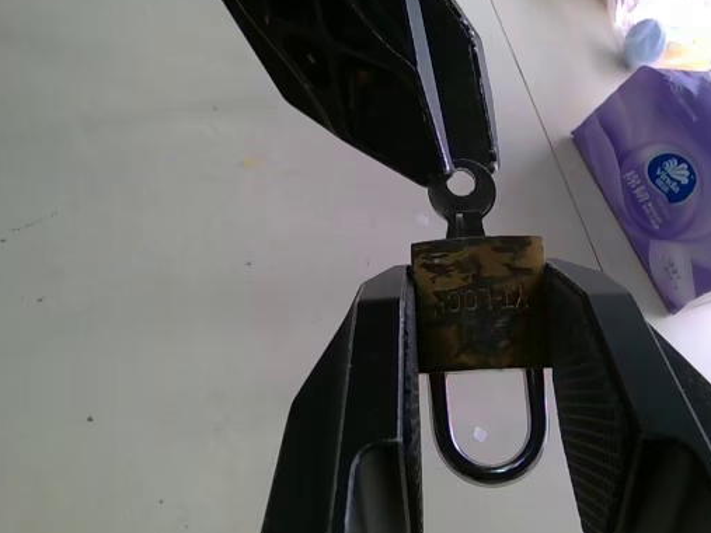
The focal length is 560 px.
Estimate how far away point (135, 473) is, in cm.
16.0
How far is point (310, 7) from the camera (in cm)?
8.8
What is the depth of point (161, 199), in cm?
19.8
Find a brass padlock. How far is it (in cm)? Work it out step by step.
Position in the image: (481, 300)
Opposite edges: (477, 238), (484, 368)
Apparent span = √((484 − 477)² + (368 − 238)²) = 130 px
True span ≈ 2.2 cm
Distance from the camera = focal length × true span ÷ apparent span = 560 × 2.2 ÷ 130 = 9.5 cm
